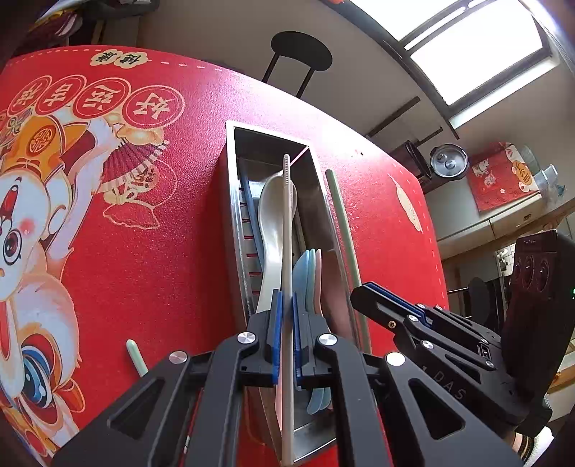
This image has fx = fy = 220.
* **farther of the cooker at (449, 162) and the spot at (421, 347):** cooker at (449, 162)
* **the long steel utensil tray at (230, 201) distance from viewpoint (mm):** 146
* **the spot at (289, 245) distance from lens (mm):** 139
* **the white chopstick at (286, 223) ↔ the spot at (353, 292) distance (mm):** 68
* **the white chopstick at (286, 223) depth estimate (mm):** 146
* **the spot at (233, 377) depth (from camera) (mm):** 58
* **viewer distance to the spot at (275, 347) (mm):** 77
